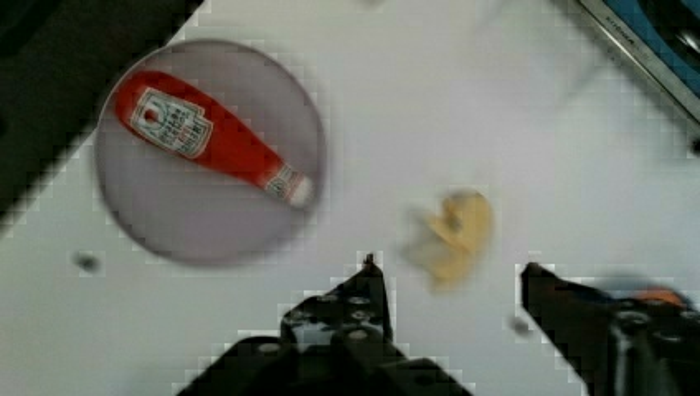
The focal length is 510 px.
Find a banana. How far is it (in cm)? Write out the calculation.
Location: (454, 236)
Opposite edges: (426, 267), (487, 205)
Apparent span = √((487 - 426)² + (267 - 205)²) = 87 px
Actual span ≈ 9.7 cm
Depth = focal length × actual span / apparent span = 510 × 9.7 / 87 = 56.9 cm
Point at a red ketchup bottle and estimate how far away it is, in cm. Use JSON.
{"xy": [210, 149], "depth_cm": 52.2}
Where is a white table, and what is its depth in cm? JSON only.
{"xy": [529, 124], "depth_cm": 57.1}
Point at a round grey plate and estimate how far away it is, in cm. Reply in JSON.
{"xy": [157, 223], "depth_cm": 55.9}
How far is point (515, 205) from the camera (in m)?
0.567
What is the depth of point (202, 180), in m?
0.561
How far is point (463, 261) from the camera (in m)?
0.565
